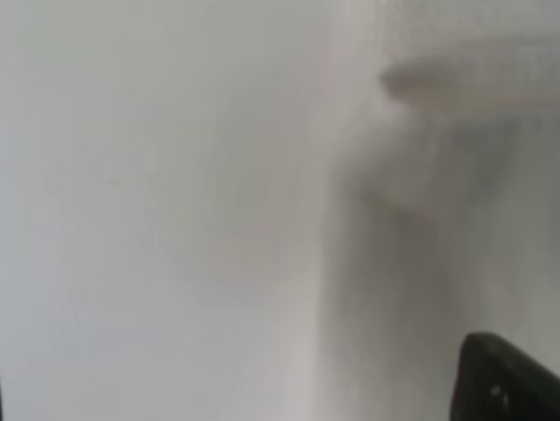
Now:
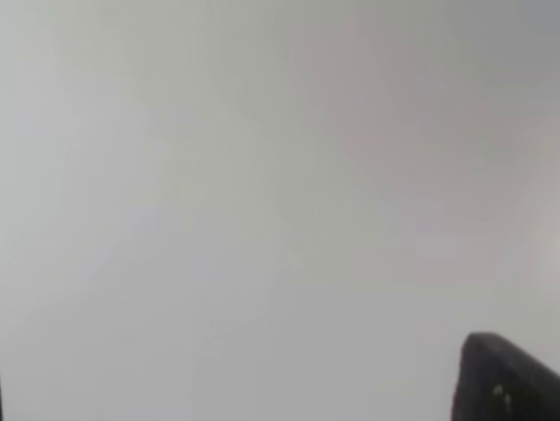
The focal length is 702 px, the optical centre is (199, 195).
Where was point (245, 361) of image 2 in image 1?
out of view
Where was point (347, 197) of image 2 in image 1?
out of view
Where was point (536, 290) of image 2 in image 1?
out of view
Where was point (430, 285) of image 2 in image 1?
out of view
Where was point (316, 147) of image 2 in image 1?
out of view
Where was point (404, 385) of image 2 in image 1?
out of view
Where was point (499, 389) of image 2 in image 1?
on the gripper
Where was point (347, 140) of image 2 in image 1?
out of view
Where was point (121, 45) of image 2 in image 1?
out of view
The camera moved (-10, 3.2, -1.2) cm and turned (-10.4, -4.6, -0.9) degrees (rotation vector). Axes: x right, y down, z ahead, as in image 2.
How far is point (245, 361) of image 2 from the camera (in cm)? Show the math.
Match in image 1: out of view, so can't triangulate
Depth ≈ 24.4 cm
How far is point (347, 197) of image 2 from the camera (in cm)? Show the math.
Match in image 1: out of view, so can't triangulate
Depth ≈ 22.3 cm
